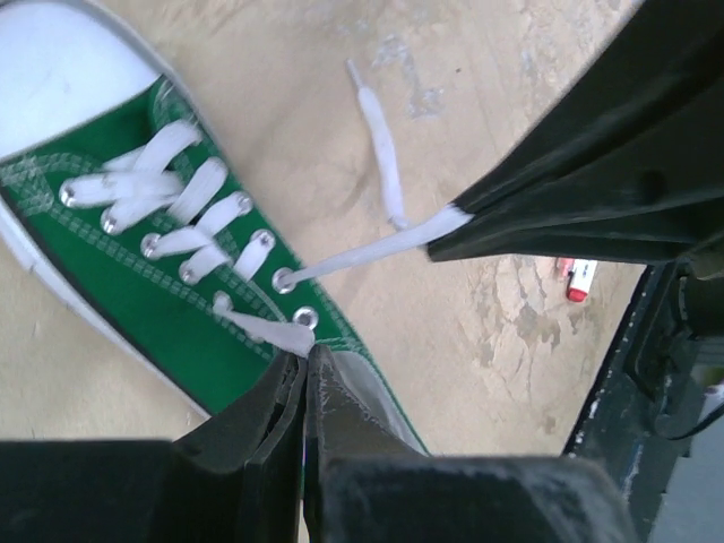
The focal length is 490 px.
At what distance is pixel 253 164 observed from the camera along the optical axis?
0.819 ft

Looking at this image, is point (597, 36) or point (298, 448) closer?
point (298, 448)

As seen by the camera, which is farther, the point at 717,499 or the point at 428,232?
the point at 717,499

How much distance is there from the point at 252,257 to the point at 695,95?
0.454ft

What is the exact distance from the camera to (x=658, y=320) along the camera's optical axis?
0.419 meters

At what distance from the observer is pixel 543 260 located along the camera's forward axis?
363 millimetres

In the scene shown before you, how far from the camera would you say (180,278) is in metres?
0.182

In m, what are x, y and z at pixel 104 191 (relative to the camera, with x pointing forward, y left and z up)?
(0.170, 0.093, 0.029)

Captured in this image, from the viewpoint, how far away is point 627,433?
1.289 feet

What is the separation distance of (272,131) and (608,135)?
0.180 m

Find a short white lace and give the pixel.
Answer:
[268, 328]

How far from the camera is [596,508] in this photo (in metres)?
0.031

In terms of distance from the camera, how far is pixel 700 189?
10.0cm

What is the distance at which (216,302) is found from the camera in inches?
7.14

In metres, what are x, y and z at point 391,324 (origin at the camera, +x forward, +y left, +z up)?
(0.288, -0.017, -0.031)

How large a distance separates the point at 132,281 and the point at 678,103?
0.175 metres

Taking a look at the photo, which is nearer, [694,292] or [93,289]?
[93,289]

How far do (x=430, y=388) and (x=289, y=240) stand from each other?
0.127 metres
